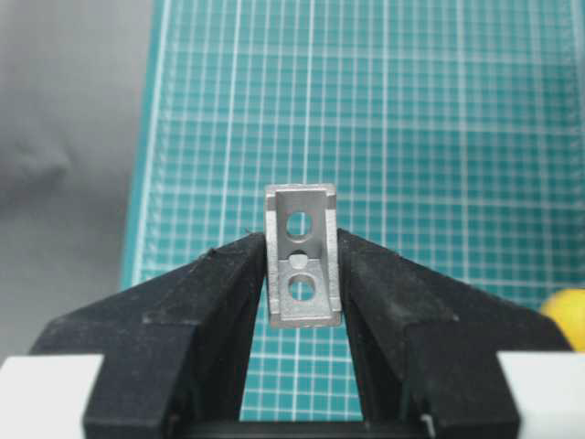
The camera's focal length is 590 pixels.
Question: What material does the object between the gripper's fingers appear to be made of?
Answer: It appears to be made of grey metal.

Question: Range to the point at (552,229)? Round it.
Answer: around 0.35 metres

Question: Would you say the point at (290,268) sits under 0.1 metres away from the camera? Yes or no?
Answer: no

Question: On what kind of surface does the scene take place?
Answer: A green mat with grid lines

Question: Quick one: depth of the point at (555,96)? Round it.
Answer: around 0.37 metres

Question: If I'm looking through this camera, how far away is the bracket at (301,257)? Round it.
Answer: around 0.16 metres

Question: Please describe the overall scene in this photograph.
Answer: Two black gripper fingers extend from the bottom of the view toward a small grey piece with holes in it. Below them lies a green mat marked with a pale grid, with a blurred dark grey area on the left. A blurred yellow object is partly visible at the right edge.

